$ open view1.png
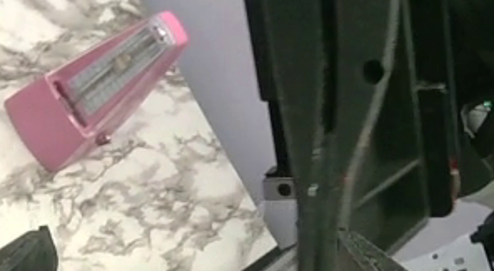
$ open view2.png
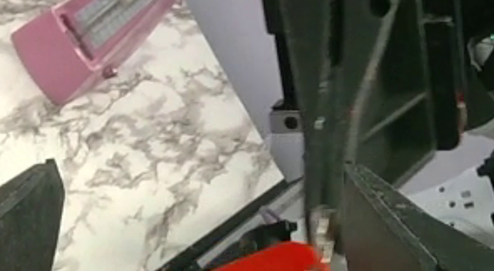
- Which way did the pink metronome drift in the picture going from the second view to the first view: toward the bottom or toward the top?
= toward the bottom
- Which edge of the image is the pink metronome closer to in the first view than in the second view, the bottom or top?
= bottom
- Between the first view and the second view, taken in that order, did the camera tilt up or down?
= down
